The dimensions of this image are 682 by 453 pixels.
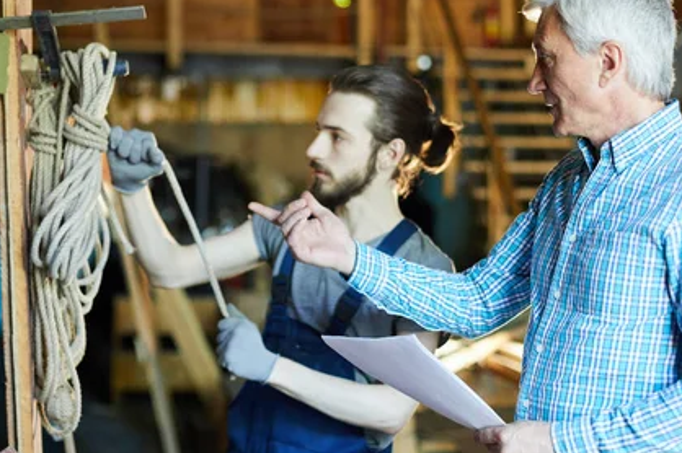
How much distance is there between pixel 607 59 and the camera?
4.51 ft

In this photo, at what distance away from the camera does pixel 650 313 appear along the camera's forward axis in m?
1.33

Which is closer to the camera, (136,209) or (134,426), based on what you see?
(136,209)

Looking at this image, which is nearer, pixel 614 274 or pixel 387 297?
pixel 614 274

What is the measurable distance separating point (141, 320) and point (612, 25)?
11.6ft

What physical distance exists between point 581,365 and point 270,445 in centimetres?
81

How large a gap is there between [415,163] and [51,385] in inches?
38.3

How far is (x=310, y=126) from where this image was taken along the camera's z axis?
850cm

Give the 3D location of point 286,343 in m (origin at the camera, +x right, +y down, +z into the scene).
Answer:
(-0.11, 0.24, 2.03)

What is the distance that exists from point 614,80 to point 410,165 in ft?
2.77

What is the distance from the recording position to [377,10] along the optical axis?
7.87 meters

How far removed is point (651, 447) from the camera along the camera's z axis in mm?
1263

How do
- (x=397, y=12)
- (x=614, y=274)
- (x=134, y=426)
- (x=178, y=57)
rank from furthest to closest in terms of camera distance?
(x=397, y=12)
(x=178, y=57)
(x=134, y=426)
(x=614, y=274)

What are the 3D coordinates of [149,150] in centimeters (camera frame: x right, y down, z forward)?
(-36, -14, 181)

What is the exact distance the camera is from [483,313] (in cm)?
169

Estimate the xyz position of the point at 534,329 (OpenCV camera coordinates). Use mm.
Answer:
(294, 157, 1483)

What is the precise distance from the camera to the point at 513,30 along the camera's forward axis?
8.98 m

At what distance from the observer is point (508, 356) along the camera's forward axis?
14.0 feet

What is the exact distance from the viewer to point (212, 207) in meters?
7.11

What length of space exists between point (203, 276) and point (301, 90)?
5984 millimetres

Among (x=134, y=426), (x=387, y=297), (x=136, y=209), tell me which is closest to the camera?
(x=387, y=297)

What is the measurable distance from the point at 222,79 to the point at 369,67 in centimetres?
596
